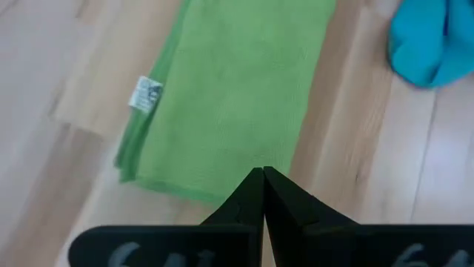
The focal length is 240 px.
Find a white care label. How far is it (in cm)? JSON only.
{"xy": [147, 93], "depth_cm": 15.4}
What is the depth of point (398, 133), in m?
0.193
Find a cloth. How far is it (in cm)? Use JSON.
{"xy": [432, 36], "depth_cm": 20.5}
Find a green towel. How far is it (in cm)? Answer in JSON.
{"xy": [234, 67], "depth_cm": 14.5}
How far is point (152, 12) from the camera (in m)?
0.164
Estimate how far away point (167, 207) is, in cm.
14.8
